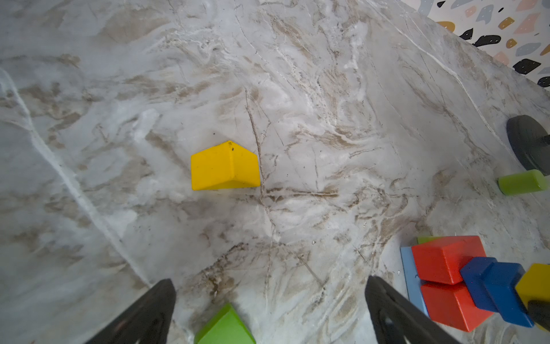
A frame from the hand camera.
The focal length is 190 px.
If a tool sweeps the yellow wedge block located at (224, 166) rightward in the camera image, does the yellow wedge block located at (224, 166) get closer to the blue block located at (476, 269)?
Yes

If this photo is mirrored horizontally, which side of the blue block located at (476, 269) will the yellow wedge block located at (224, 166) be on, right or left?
Right

